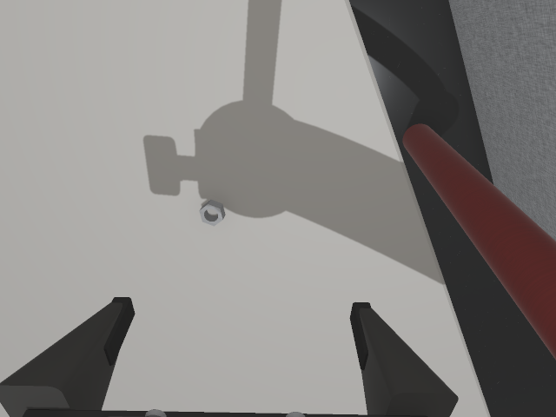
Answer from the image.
nearest to cam (the surface at (452, 241)|the nut @ (208, 216)): the nut @ (208, 216)
distance from camera to the surface at (502, 2): 67.9 cm
the surface at (102, 268) z-depth: 25.1 cm
nearest to cam (the surface at (413, 173)|the surface at (552, 165)): the surface at (552, 165)
